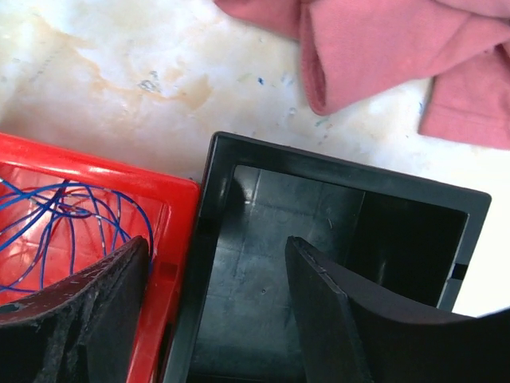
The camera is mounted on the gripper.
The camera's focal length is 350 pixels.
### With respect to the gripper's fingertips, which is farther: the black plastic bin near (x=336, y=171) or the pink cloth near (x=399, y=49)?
The pink cloth

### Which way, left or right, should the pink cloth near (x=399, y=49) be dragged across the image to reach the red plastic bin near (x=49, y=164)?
Left

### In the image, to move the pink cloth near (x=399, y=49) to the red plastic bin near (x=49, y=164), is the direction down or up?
Down

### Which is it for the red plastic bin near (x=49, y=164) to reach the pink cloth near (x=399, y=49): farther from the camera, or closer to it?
Farther

